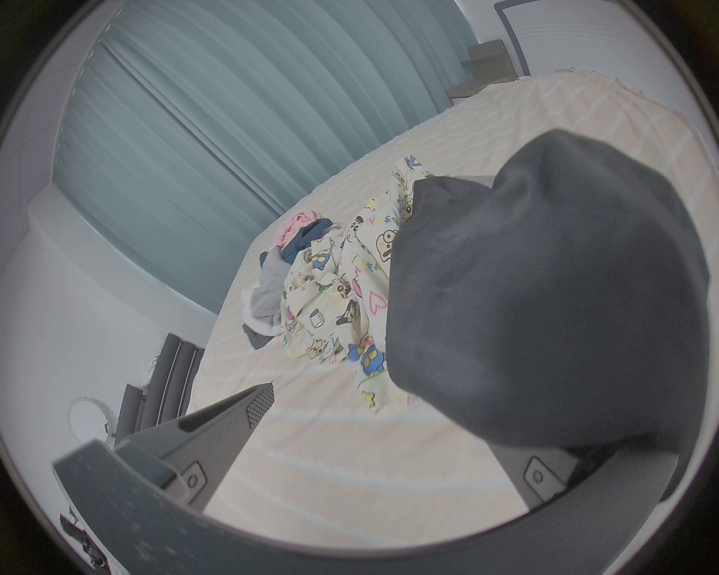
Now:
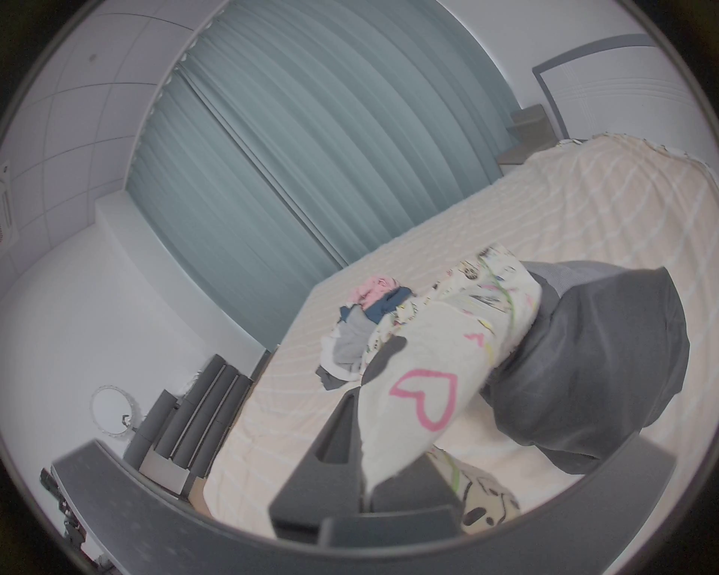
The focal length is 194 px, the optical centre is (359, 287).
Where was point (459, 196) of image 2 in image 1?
[405, 130]
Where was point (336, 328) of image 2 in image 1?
[257, 278]
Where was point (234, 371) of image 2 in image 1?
[191, 346]
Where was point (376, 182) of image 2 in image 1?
[311, 118]
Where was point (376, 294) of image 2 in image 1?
[293, 232]
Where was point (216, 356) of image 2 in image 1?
[169, 336]
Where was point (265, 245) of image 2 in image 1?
[196, 204]
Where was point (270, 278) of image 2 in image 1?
[208, 239]
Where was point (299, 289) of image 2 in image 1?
[240, 247]
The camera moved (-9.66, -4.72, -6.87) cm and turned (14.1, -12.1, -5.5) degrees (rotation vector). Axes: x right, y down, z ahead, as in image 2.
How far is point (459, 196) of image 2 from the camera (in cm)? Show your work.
Same point in image 1: (405, 130)
Lens distortion: too large to triangulate
Estimated depth ≈ 114.5 cm
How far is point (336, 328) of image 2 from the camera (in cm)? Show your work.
Same point in image 1: (257, 278)
Lens distortion: too large to triangulate
Estimated depth ≈ 56.9 cm
